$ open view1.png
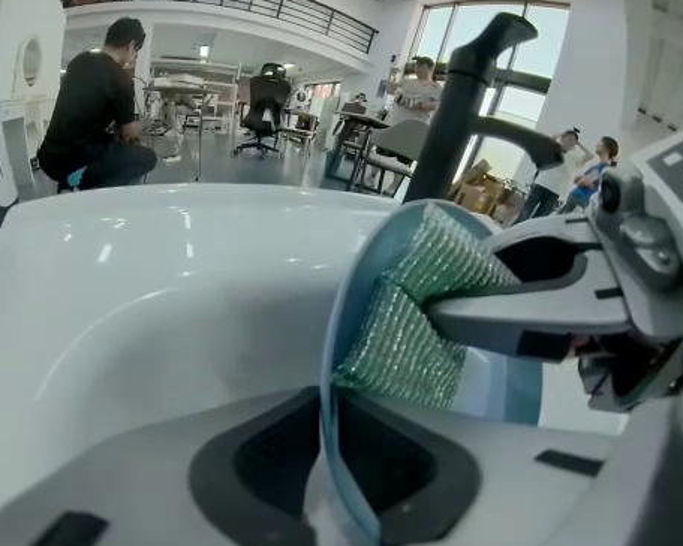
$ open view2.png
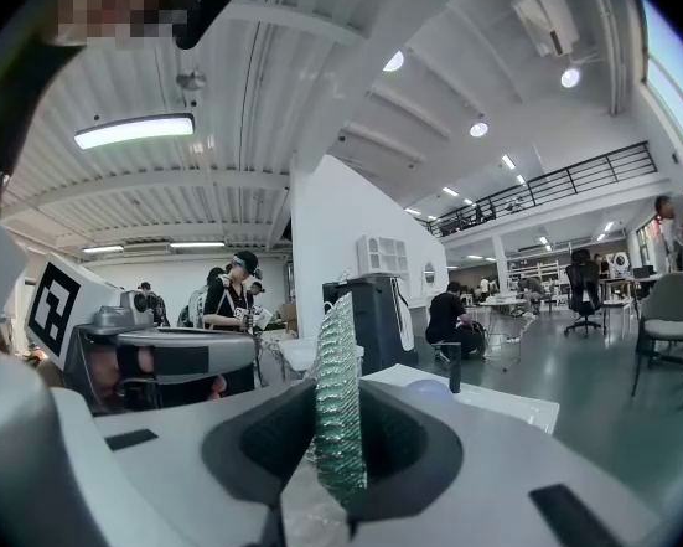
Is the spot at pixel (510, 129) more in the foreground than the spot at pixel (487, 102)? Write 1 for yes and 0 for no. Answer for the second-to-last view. 1
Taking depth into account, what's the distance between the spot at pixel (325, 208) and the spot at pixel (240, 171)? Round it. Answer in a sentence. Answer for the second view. It's about 132 cm.
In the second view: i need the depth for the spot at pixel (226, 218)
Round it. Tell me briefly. Estimated at 317 cm.
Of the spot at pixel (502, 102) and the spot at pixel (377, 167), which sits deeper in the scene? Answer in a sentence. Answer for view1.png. The farther one is the spot at pixel (502, 102).
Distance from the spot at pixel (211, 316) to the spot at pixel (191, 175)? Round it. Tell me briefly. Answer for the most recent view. approx 184 cm
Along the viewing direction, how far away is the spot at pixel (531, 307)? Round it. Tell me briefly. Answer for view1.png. Roughly 8 cm.
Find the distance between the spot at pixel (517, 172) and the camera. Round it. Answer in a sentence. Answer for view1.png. Its depth is about 278 cm.
